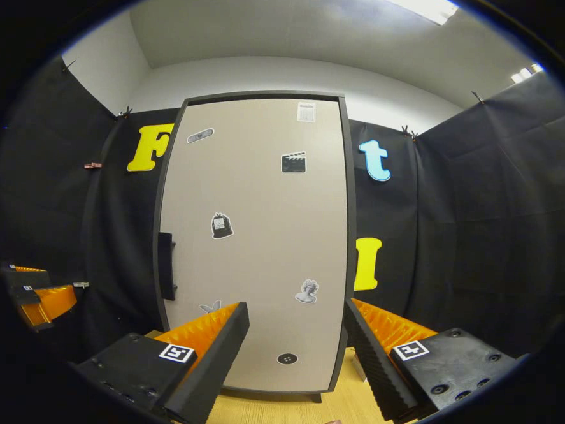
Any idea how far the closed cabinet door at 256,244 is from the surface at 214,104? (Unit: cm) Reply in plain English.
About 34.5 cm, straight-line.

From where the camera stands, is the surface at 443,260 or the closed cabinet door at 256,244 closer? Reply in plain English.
Pretty sure it's the closed cabinet door at 256,244.

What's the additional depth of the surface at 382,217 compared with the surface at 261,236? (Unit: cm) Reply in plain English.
Approximately 57.8 cm.

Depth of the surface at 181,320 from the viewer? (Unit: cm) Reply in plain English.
Around 29.2 cm.

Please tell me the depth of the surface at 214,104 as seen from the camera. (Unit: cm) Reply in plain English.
It's about 36.9 cm away.

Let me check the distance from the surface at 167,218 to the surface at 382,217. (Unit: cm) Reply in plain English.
They're about 89.2 cm apart.

